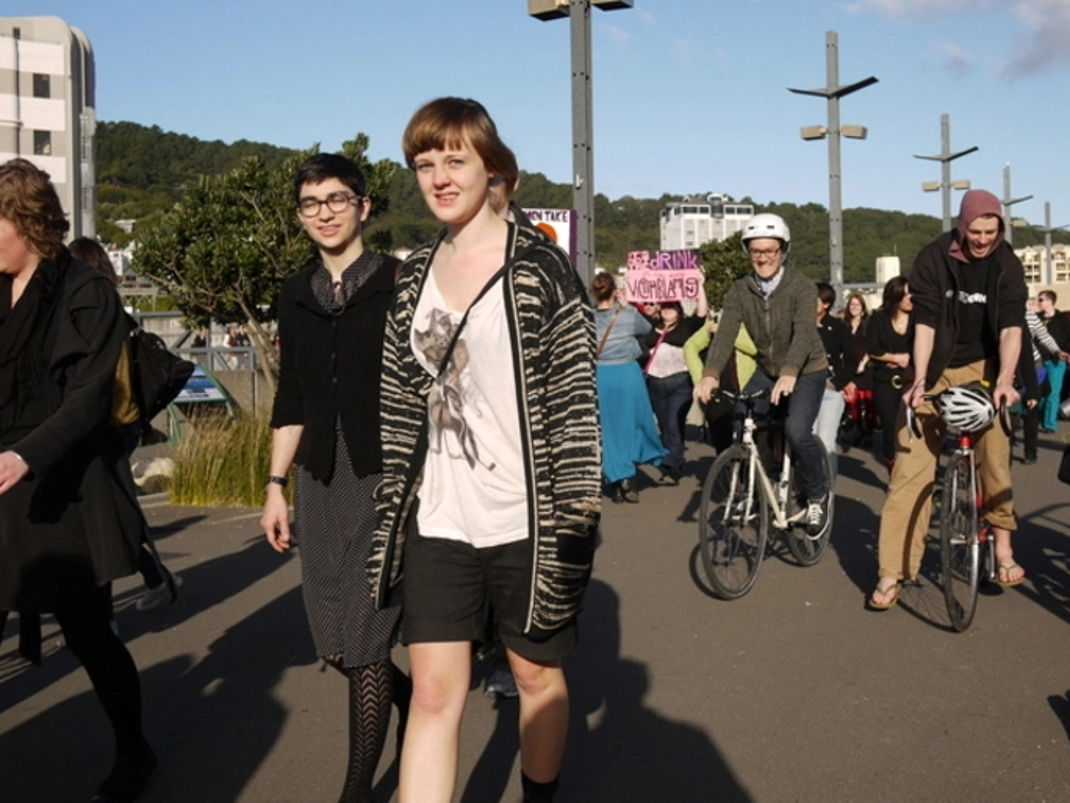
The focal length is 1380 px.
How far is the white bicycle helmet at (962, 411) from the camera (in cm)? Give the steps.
Opposite edges: (938, 408), (995, 408)
True span ≈ 27.9 cm
Span in pixels = 995 − 938 = 57 px
Depth = focal length × true span / span in pixels = 1380 × 27.9 / 57 = 675.5 cm
